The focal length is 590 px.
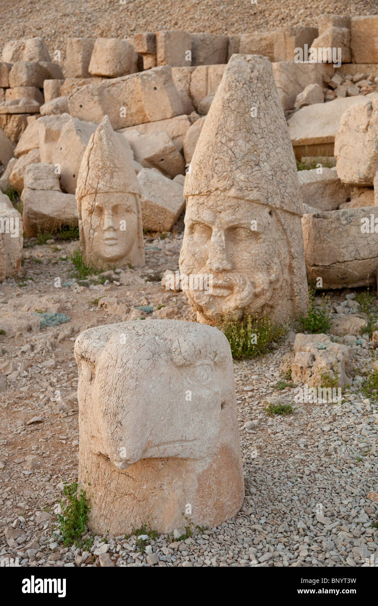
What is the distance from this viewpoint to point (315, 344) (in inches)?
212

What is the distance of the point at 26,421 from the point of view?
189 inches

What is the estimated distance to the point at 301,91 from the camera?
15023 mm

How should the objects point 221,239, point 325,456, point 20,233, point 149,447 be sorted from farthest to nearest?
point 20,233 → point 221,239 → point 325,456 → point 149,447

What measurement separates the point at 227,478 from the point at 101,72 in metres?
15.0

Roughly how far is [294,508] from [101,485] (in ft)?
3.79

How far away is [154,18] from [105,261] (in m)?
15.2

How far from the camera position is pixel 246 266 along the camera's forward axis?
5703 millimetres

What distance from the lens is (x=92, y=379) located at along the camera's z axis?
3.21 m

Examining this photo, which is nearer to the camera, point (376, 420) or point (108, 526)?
point (108, 526)

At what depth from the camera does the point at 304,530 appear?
3277 millimetres

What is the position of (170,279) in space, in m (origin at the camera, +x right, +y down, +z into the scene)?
(-0.25, -0.31, 7.70)

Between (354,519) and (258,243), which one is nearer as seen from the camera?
(354,519)

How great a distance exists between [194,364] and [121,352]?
400 millimetres

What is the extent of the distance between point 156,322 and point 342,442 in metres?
1.81

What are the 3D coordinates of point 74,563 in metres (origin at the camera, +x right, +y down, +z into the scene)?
(-0.60, 1.37, 3.07)

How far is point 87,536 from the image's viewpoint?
10.7 ft

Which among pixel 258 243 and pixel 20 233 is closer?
pixel 258 243

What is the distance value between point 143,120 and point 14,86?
509 cm

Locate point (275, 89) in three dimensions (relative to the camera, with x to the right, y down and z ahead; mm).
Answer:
(885, -2182, 5980)

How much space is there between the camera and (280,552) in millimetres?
3082

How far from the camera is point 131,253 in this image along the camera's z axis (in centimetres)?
910

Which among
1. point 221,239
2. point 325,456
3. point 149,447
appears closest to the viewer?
point 149,447
